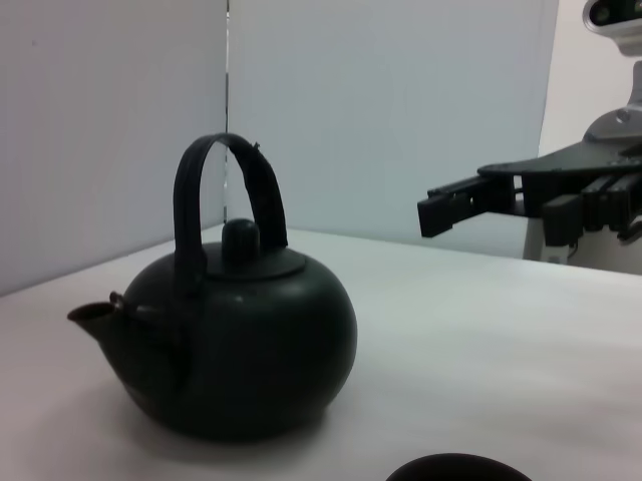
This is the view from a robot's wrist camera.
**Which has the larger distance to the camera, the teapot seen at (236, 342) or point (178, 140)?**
point (178, 140)

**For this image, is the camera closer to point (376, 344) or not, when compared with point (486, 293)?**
Yes

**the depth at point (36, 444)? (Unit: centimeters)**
31.2

